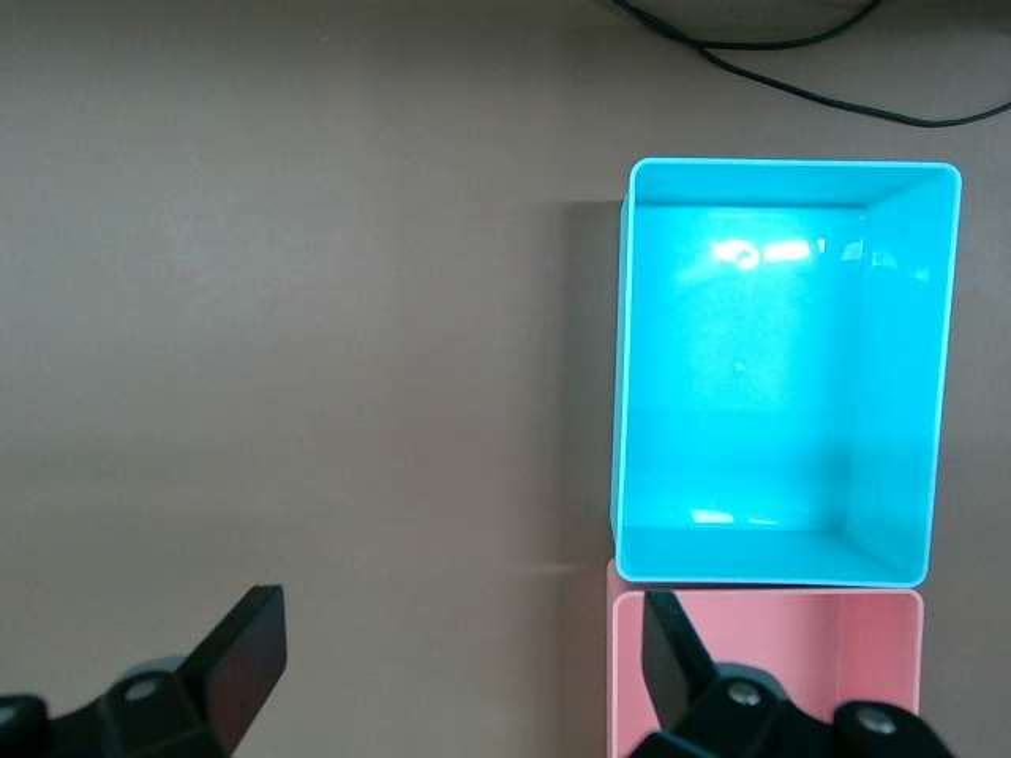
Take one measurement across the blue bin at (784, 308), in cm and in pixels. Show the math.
True size ≈ 32.3 cm
Edges: (777, 582), (792, 162)
Size in pixels = √((792 - 777)² + (582 - 162)²) = 420 px
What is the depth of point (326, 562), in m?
0.581
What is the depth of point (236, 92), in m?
0.545
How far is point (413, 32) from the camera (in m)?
0.538
